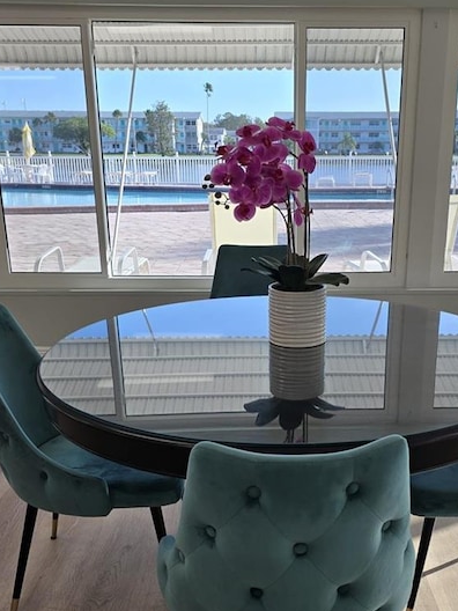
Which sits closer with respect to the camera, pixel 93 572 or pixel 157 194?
pixel 93 572

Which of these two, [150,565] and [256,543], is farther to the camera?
[150,565]

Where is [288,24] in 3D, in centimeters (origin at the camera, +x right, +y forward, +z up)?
(35, 387, 162)

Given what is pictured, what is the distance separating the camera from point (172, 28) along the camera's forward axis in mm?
3927

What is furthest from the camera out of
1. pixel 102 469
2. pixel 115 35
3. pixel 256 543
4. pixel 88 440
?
pixel 115 35

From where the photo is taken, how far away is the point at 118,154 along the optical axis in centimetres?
411

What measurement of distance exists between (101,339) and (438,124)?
2.67 metres

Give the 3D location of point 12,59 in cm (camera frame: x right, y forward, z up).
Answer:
(-125, 400, 142)

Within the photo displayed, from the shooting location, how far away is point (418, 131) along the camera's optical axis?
3.88m

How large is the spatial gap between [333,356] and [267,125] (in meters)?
0.70

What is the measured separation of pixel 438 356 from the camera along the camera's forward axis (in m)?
1.90

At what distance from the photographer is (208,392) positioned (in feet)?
5.44

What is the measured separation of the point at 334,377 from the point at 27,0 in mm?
3105

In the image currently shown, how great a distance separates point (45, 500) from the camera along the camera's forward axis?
175cm

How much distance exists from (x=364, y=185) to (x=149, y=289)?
150 cm

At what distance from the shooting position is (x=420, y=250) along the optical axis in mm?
4023

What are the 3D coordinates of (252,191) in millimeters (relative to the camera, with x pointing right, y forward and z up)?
(69, 1830, 314)

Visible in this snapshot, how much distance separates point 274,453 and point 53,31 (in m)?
3.41

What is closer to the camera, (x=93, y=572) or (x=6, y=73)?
(x=93, y=572)

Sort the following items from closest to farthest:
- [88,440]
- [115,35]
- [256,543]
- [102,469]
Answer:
[256,543] → [88,440] → [102,469] → [115,35]

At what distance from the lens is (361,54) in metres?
3.88

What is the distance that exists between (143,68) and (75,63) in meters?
0.39

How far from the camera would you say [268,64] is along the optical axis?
3.96 m
